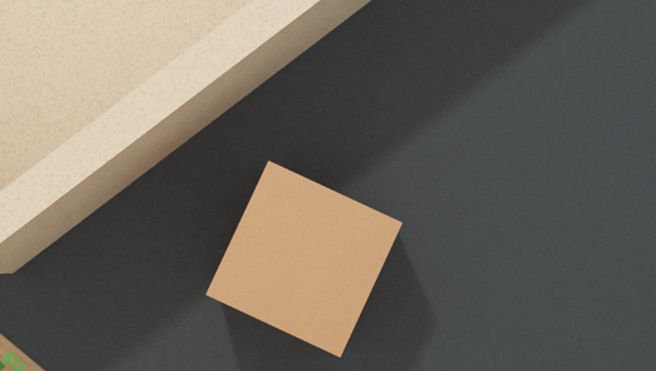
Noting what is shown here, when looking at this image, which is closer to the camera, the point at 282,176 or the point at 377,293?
the point at 282,176

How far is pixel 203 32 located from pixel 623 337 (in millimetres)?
191

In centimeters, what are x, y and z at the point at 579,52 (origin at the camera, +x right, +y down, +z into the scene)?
(9.3, -4.9, 52.1)

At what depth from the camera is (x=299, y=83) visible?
1.707ft

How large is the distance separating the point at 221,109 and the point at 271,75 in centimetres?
2.4

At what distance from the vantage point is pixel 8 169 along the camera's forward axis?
51.5 cm

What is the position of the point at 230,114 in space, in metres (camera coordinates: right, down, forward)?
(-0.036, -0.026, 0.520)

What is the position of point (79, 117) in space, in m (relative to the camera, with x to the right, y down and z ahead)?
(-0.091, -0.025, 0.516)

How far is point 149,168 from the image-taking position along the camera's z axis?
0.52 metres

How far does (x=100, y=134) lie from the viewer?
44.4cm

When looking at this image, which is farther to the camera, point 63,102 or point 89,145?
point 63,102

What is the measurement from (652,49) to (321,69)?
0.12 metres

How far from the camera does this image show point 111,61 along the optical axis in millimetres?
517

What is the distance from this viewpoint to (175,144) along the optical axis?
1.663 ft

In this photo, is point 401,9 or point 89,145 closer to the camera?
point 89,145

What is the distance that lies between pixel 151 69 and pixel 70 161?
0.08 m

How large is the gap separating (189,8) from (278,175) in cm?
8.7

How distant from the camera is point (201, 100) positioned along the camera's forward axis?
0.46m

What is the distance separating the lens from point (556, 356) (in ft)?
1.69

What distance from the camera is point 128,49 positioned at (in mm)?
518

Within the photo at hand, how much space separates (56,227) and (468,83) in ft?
0.52
